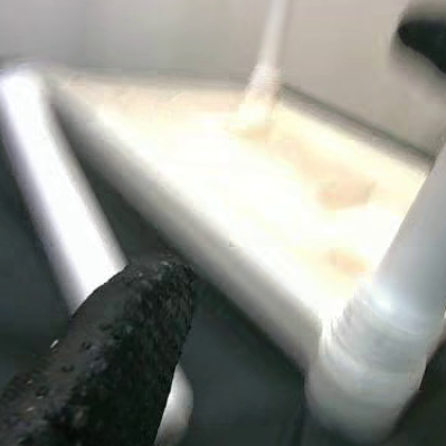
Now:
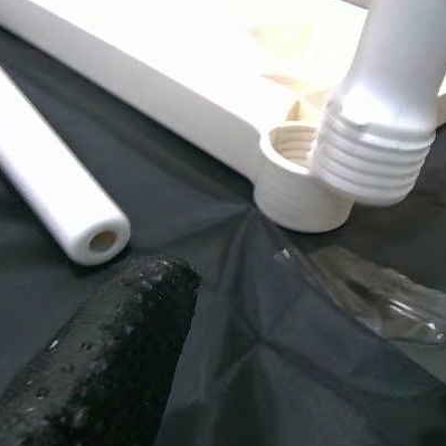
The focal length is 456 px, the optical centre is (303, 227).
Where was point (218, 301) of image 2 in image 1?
out of view
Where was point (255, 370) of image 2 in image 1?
out of view
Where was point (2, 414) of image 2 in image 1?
on the gripper
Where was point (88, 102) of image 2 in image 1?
hidden
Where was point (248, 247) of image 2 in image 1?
out of view
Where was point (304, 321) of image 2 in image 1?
out of view
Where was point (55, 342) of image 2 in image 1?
on the gripper
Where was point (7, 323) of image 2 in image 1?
out of view
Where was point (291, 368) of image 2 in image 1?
out of view
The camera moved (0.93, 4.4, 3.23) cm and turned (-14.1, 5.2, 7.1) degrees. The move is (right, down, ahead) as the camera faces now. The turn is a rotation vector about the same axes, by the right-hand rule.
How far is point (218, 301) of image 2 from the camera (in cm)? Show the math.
Same point in image 1: out of view, so can't triangulate
Estimated depth ≈ 18.3 cm
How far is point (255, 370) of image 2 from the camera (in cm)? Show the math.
Same point in image 1: out of view, so can't triangulate
Estimated depth ≈ 16.0 cm
